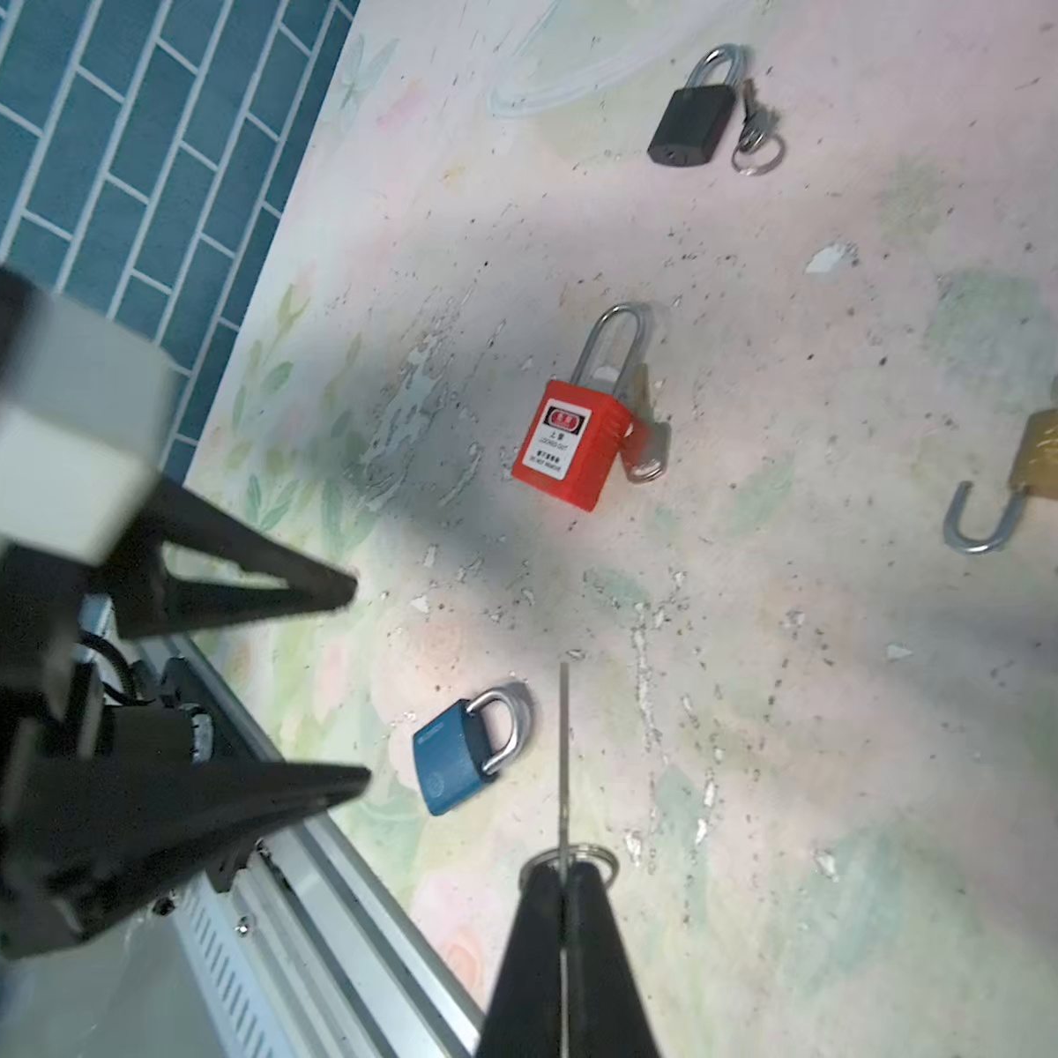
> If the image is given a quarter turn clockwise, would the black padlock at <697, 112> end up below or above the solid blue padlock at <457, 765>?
below
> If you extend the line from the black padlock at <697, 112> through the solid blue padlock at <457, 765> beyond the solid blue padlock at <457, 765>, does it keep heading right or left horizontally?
left
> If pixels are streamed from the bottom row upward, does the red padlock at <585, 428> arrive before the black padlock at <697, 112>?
yes
